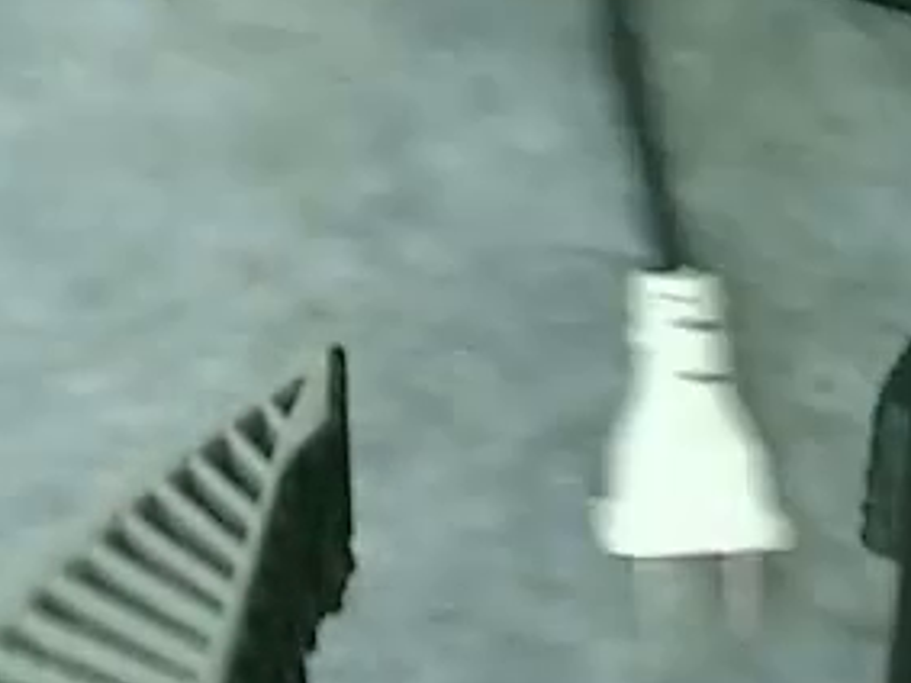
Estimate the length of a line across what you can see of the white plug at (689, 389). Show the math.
Real size ≈ 4.1 cm
Endpoints: (684, 268), (696, 555)
Size in the image = √((696 - 684)² + (555 - 268)²) = 287 px
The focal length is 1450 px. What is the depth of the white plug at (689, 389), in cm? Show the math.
Depth = focal length · real size / size in the image = 1450 · 4.1 / 287 = 20.7 cm
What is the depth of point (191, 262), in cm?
21.0
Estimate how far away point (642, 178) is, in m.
0.212
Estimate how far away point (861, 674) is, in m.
0.219
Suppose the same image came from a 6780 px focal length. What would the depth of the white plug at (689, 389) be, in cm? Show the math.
Depth = focal length · real size / size in the image = 6780 · 4.1 / 287 = 96.9 cm
